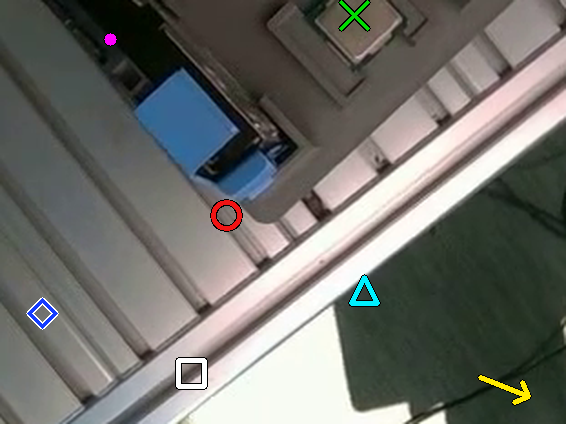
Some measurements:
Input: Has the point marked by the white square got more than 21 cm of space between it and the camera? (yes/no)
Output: Yes.
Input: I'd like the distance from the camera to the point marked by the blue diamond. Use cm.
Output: 38.5 cm.
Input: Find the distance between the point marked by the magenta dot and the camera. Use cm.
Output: 21.8 cm.
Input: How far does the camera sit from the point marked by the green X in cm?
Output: 34.8 cm.
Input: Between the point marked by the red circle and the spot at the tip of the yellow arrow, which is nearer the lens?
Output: The point marked by the red circle.
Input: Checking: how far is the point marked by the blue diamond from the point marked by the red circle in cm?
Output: 11.2 cm.
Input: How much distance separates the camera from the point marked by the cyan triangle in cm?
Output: 122.2 cm.
